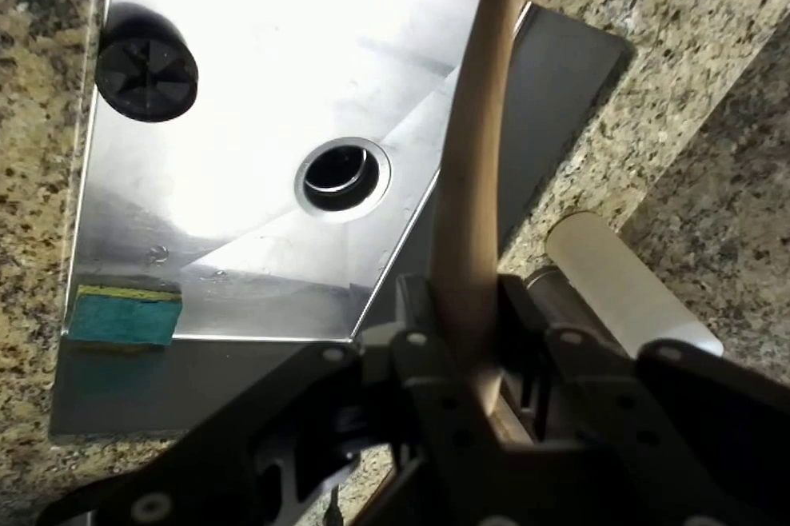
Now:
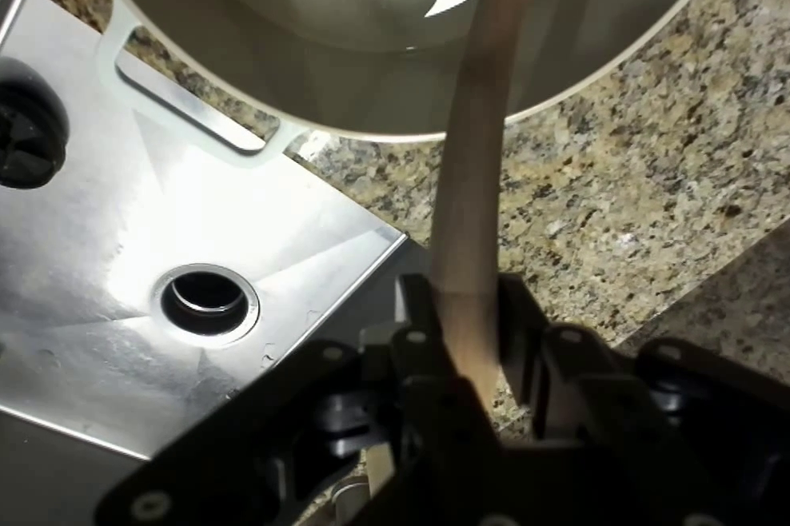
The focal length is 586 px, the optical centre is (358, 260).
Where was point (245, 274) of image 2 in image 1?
[371, 136]
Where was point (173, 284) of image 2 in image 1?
[310, 171]
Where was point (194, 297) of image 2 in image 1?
[331, 176]
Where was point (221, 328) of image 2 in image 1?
[360, 197]
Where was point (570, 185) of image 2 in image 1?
out of view
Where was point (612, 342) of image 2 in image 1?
[750, 56]
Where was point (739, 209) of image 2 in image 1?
out of view
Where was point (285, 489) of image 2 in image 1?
on the gripper
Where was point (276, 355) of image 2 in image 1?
[412, 205]
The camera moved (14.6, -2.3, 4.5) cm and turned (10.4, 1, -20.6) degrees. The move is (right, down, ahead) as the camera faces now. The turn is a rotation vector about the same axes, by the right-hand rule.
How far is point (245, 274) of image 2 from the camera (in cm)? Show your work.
In image 1: (371, 136)
Lens distortion: small
Without the rotation = (371, 136) rotated by (-10.4, -1, 20.6) degrees = (384, 252)
Disparity in x = 384 - 245 = 139 px
Pixels from centre = 384 - 358 = 26 px
Depth = (focal length · move right - pixels from centre · move ahead) / disparity = (586 · 14.6 - 26 · 4.5) / 139 = (8555.6 - 117) / 139 = 8438.6 / 139 = 60.7 cm
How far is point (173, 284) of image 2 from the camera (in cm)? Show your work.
In image 1: (310, 171)
Lens distortion: small
Without the rotation = (310, 171) rotated by (-10.4, -1, 20.6) degrees = (316, 263)
Disparity in x = 316 - 173 = 143 px
Pixels from centre = 316 - 358 = -42 px
Depth = (focal length · move right - pixels from centre · move ahead) / disparity = (586 · 14.6 - (-42) · 4.5) / 143 = (8555.6 - (-189)) / 143 = 8744.6 / 143 = 61.2 cm
